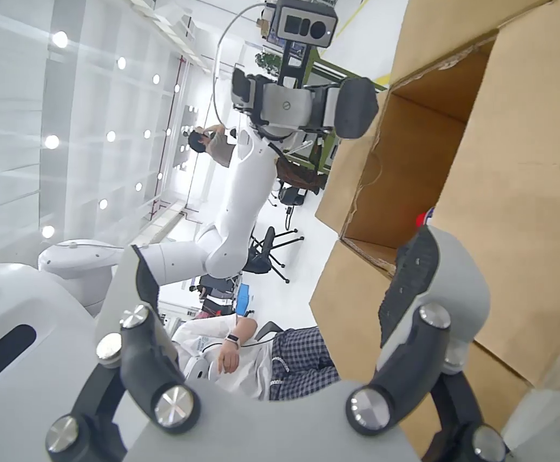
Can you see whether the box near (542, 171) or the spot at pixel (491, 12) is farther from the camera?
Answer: spot at pixel (491, 12)
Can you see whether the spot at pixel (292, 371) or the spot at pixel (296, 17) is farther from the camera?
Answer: spot at pixel (292, 371)
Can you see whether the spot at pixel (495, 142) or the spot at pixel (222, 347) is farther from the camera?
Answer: spot at pixel (222, 347)
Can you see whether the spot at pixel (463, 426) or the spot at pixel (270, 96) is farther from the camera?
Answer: spot at pixel (270, 96)
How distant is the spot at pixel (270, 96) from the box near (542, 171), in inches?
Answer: 9.6
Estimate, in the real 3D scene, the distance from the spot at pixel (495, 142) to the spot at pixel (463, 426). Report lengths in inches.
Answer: 7.6
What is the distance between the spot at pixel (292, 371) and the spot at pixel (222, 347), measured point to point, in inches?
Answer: 11.7
